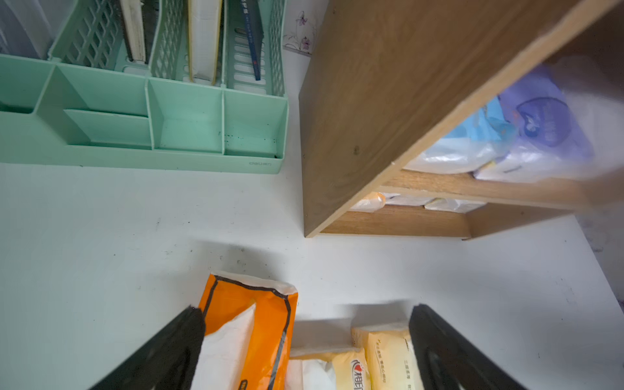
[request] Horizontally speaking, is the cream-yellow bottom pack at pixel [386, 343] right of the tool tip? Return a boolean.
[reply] True
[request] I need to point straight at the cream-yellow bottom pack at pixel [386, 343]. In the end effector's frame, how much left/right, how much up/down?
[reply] 90 millimetres right / 170 millimetres down
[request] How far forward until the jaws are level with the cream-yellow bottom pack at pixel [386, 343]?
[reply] Approx. 88 millimetres
